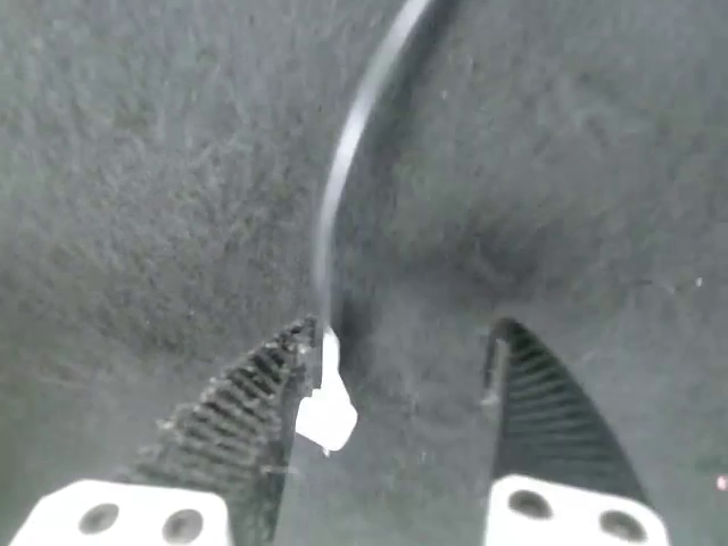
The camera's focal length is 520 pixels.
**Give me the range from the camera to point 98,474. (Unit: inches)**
7.7 in from the camera.

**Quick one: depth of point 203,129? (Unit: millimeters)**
The camera is 124 mm from point 203,129.

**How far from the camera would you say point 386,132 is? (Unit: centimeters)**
About 12.2 cm.

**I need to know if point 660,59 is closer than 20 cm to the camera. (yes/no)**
Yes

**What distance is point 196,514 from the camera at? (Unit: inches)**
2.9 in.

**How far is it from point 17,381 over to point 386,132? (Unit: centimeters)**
Straight line: 14.7 cm.

